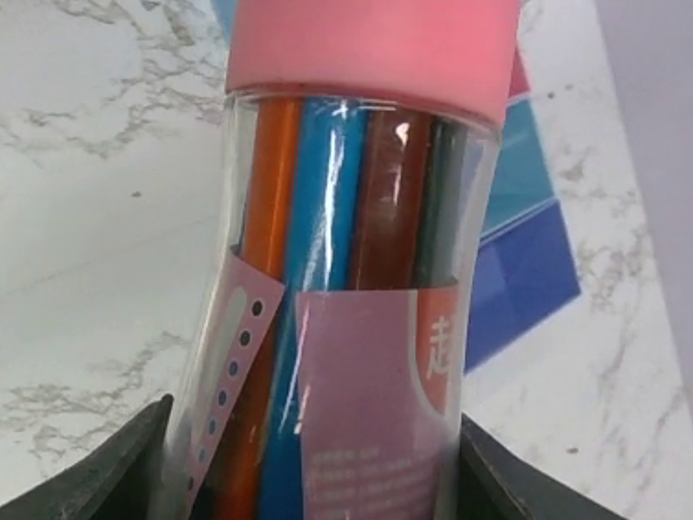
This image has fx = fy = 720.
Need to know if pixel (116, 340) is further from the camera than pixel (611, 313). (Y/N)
N
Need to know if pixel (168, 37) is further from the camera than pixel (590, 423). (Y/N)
N
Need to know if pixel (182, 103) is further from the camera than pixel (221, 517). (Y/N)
Y
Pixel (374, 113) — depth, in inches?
~3.7 inches
